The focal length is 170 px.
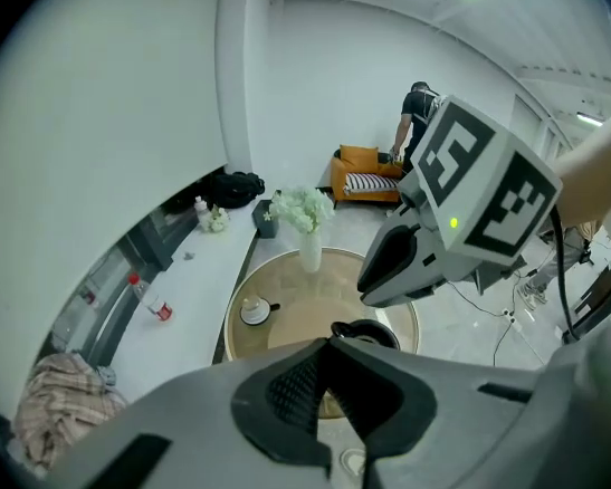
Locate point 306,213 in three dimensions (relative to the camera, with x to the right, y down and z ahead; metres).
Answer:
(0.002, -0.079, 0.428)

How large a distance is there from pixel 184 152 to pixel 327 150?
1937mm

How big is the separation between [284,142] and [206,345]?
7.881 feet

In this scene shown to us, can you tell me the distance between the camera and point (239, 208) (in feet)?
4.224

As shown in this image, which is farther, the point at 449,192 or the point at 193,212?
the point at 193,212

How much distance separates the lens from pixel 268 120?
1967mm

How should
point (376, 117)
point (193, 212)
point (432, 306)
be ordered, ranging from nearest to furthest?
point (432, 306)
point (193, 212)
point (376, 117)

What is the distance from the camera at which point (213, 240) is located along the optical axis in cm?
95.1

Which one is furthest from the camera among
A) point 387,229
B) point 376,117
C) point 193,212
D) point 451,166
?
point 376,117

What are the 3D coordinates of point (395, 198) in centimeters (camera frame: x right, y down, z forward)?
(116.0, -62.1, 197.9)

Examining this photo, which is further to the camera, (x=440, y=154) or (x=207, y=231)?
(x=207, y=231)

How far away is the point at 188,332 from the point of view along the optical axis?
0.546 meters

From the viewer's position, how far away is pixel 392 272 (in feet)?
0.483

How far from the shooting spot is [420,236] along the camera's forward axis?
0.126m

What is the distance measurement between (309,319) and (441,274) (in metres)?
0.506

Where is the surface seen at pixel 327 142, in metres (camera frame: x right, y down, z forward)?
(0.288, -1.441, 2.176)

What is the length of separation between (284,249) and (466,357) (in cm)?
162.5

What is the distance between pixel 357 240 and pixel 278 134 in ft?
5.791

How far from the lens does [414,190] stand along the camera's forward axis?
11.7cm

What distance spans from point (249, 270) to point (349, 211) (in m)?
1.438

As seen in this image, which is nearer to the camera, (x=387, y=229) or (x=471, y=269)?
(x=471, y=269)

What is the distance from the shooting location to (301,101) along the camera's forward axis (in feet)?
6.018

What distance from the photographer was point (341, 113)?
1.928 m
